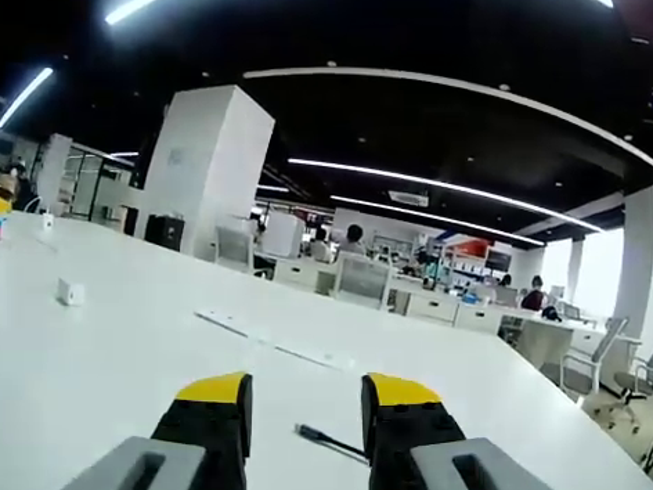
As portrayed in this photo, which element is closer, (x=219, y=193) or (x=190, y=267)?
(x=190, y=267)

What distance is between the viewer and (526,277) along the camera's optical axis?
478.6 centimetres

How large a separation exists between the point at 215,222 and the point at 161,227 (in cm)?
67.6

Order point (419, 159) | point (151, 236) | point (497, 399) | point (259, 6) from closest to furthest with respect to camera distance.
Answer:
point (497, 399), point (259, 6), point (151, 236), point (419, 159)

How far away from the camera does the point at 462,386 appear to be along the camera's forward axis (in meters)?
0.419

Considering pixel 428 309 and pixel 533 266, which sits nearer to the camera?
pixel 428 309

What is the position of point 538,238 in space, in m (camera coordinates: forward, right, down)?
(4.839, 4.367, -0.147)

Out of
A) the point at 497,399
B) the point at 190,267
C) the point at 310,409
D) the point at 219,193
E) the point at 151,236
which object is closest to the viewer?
the point at 310,409

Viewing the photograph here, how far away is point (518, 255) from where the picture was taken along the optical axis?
488.4 cm

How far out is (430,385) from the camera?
0.412 meters

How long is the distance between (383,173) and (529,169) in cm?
243.5

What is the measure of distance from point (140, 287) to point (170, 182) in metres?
3.009

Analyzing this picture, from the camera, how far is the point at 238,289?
84.3 centimetres

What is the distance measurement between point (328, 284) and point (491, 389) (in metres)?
2.250

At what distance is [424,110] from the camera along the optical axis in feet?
9.845

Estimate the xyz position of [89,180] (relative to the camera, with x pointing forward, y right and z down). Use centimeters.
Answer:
(515.3, -562.3, -158.9)

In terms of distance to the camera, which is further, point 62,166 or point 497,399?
point 62,166

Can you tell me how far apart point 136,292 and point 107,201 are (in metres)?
6.487

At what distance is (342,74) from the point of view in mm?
2695

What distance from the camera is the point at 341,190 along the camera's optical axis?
495.3 centimetres

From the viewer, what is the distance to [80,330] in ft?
0.892

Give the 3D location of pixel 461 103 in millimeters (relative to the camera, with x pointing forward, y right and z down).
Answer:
(2638, 1469, -1517)

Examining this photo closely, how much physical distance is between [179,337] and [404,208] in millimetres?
4975
